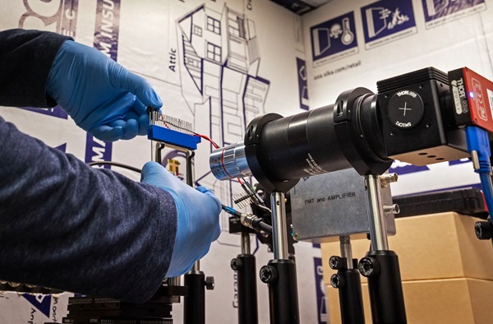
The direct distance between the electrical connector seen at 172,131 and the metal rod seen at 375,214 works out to 23.2 centimeters.
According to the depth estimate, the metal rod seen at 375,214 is 67.0 centimeters from the camera.
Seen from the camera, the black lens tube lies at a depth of 72.0 centimeters.
